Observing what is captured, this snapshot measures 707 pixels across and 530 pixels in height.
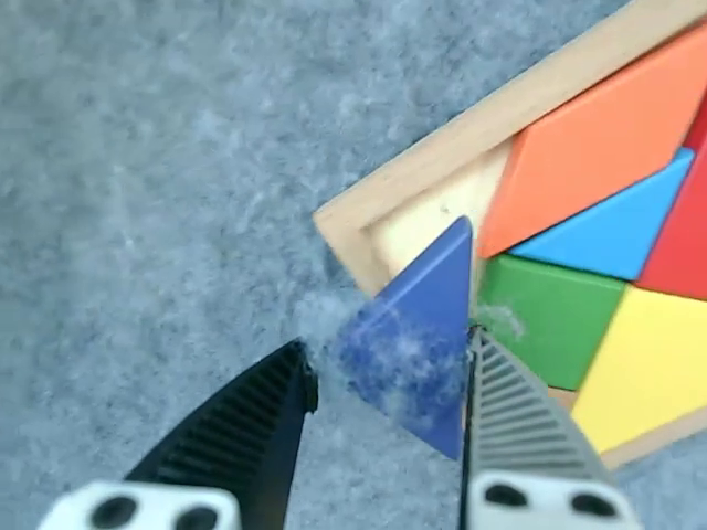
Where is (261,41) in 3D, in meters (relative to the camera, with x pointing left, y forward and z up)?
(0.022, 0.119, 0.053)

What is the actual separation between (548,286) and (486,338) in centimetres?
2.4

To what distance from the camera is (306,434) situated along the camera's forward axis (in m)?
0.165

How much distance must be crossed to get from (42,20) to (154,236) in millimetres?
58

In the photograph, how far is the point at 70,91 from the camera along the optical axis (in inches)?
4.93

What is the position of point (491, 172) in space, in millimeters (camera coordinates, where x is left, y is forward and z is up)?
(-35, 128, 24)

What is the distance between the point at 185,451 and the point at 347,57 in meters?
0.093

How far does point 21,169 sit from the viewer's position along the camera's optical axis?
133mm

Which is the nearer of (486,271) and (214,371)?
(486,271)

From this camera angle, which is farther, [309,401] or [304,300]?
[304,300]

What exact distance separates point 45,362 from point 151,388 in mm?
33

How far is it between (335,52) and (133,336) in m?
0.101

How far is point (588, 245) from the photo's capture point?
0.413 feet

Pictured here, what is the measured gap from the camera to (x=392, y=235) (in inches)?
5.30

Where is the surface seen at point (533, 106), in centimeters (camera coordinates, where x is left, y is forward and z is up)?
(-4.2, 11.6, 3.7)

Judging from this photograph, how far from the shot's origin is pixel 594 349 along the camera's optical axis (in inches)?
5.38

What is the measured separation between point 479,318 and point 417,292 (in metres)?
0.027

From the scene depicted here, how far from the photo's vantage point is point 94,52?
4.79 inches

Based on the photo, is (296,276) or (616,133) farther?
(296,276)

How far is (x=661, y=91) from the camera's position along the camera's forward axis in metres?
0.112

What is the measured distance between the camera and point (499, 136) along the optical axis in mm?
118
